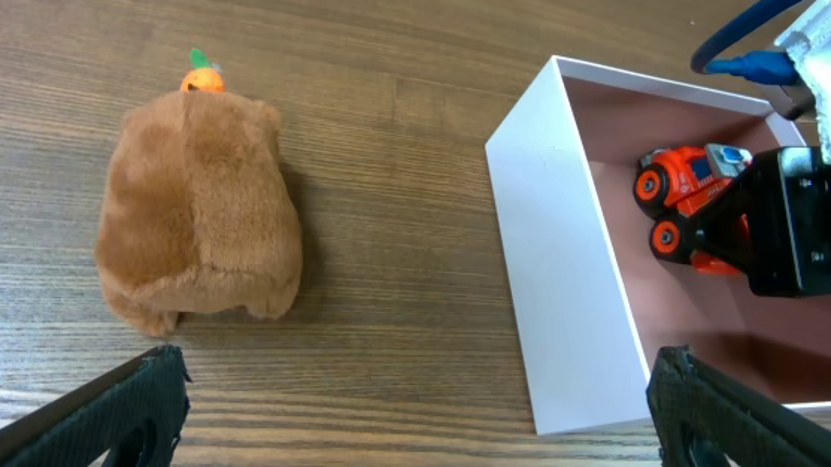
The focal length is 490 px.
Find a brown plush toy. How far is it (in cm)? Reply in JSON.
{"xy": [199, 252], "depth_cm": 17.8}
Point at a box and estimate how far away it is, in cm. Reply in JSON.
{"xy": [609, 303], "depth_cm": 20.6}
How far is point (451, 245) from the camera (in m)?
0.297
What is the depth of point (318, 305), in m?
0.253
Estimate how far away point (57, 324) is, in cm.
21.2
